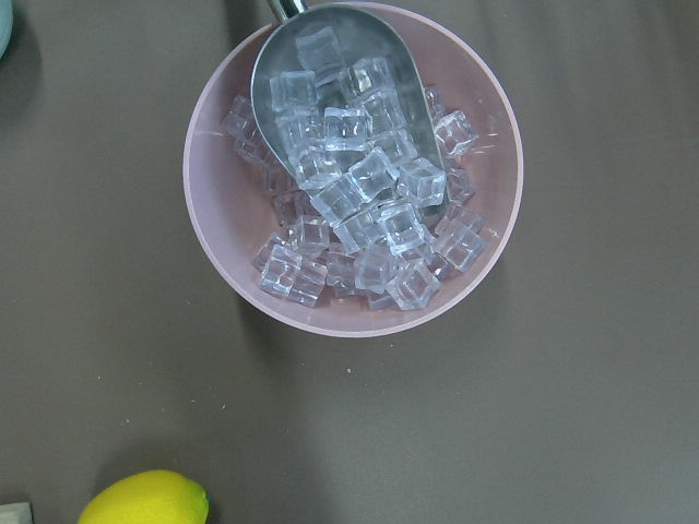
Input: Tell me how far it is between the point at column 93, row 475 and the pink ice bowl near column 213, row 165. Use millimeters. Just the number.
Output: 254
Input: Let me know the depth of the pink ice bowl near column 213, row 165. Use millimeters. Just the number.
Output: 324
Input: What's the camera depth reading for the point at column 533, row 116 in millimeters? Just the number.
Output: 397
